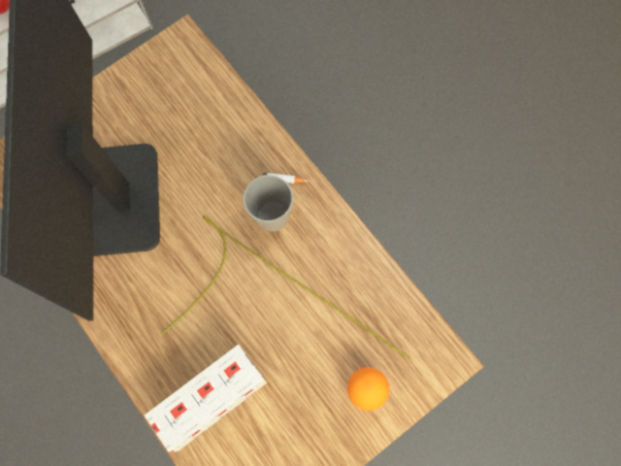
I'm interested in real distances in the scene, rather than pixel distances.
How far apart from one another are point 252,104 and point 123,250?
386 mm

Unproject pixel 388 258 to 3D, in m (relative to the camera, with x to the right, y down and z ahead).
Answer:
(0.146, 0.048, 1.342)

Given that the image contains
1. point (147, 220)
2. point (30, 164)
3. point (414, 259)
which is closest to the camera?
point (30, 164)

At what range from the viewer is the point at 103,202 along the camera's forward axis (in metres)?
1.385

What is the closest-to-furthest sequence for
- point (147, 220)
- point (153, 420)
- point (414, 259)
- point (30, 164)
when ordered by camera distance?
1. point (30, 164)
2. point (153, 420)
3. point (147, 220)
4. point (414, 259)

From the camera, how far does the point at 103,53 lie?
8.233 feet

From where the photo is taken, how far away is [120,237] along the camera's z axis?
1.363 metres

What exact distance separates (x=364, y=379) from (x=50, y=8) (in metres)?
0.782

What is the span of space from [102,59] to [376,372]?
174.1 centimetres

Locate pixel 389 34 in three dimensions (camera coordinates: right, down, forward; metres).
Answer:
(0.275, -0.689, 2.492)

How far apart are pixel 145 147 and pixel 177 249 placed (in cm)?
21.9

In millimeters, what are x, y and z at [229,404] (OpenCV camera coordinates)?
(-136, 287, 1205)

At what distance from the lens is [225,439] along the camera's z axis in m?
1.258

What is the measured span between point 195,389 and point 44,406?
1.157m

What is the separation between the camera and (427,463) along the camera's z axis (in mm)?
2078

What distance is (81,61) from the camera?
49.41 inches

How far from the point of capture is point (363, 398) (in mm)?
1209

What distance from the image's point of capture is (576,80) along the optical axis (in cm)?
241.6

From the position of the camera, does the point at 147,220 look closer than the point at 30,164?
No

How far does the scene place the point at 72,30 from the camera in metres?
1.218

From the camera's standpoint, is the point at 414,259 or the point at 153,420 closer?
the point at 153,420

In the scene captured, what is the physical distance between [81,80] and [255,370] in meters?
0.582
